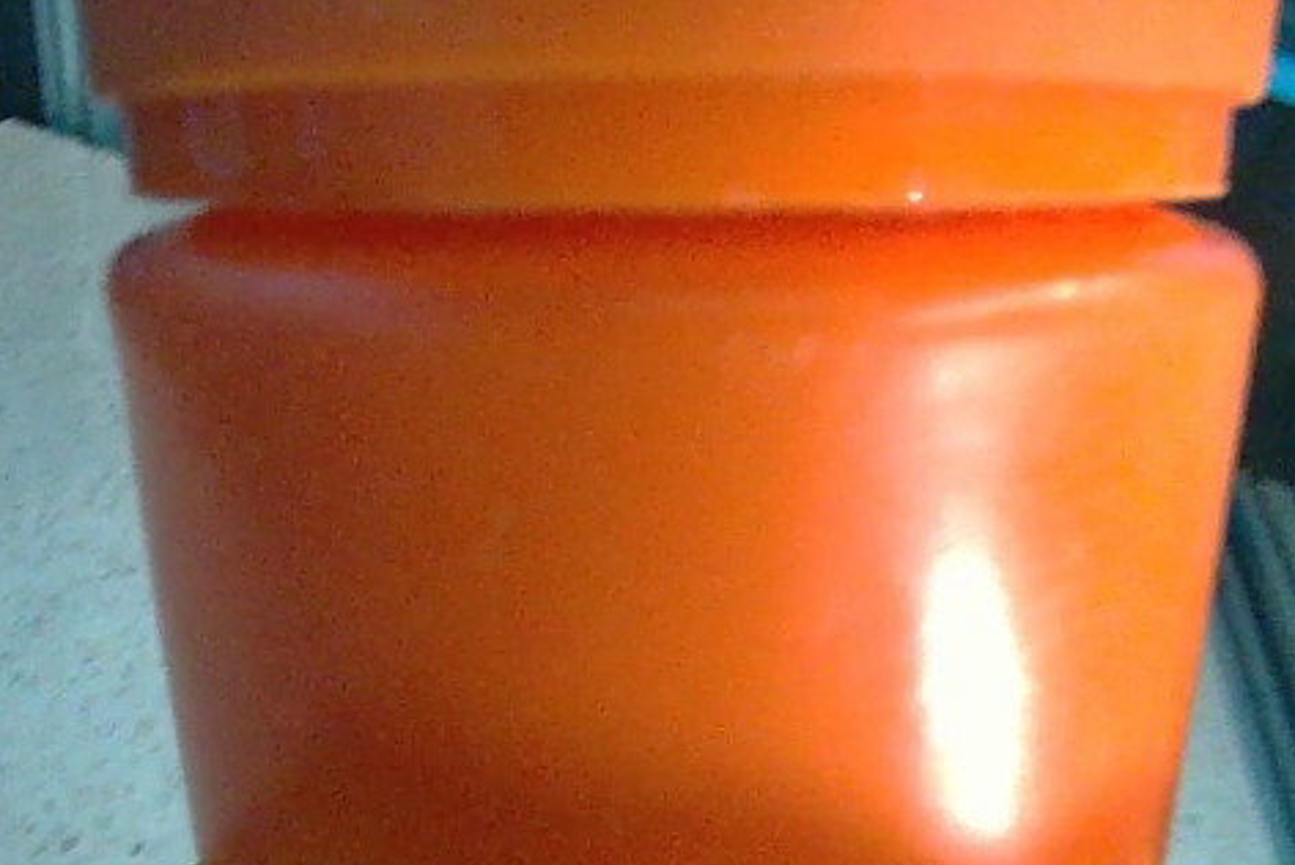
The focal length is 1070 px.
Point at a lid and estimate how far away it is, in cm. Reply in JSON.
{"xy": [388, 23], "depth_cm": 4.1}
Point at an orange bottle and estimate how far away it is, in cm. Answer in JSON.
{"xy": [687, 501], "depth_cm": 4.3}
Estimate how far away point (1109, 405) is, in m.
0.046
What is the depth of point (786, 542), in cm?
4.3
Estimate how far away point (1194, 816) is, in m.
0.396
